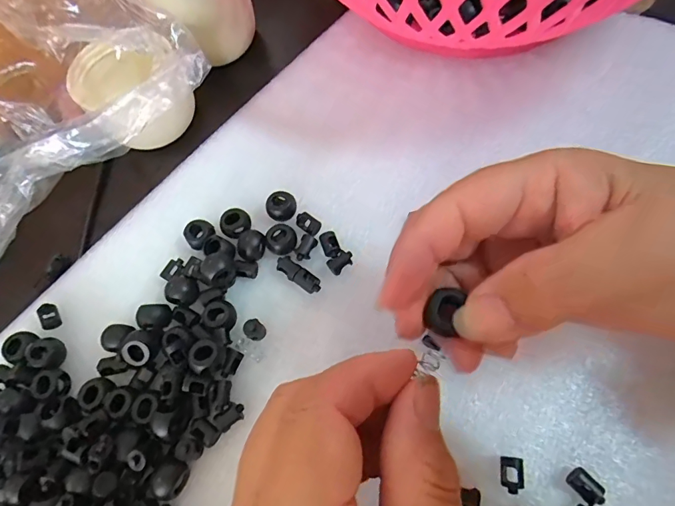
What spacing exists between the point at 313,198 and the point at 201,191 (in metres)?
0.073

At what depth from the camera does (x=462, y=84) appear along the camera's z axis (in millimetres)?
288

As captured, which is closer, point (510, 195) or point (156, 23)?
point (510, 195)

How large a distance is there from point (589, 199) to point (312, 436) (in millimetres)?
112

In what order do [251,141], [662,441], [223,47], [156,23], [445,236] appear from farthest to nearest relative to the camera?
[223,47], [251,141], [156,23], [662,441], [445,236]

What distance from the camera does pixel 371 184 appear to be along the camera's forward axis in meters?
0.263

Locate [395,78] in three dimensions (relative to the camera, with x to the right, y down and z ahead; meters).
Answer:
(0.040, -0.120, 0.295)

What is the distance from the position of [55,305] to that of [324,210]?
0.166 m

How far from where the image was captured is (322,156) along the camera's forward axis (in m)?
0.276

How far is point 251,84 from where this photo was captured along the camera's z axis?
0.337 meters

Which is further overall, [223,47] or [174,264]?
[223,47]

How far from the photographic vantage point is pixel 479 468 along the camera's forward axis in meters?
0.199

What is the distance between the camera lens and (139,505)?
198 mm

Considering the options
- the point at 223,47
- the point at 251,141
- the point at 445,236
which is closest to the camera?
the point at 445,236

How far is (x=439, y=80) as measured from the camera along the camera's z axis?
0.952 feet

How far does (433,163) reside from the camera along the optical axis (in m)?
0.269

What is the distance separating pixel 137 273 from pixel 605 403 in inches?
10.17

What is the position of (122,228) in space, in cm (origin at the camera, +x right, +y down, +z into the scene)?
(-13.5, -1.6, 26.7)

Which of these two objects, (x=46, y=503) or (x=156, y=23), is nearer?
(x=46, y=503)

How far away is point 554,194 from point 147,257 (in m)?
0.222

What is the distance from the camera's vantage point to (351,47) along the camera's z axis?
1.014ft

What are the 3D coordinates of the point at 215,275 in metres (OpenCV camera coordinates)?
(-0.065, 0.012, 0.228)

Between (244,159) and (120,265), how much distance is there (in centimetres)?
9.9
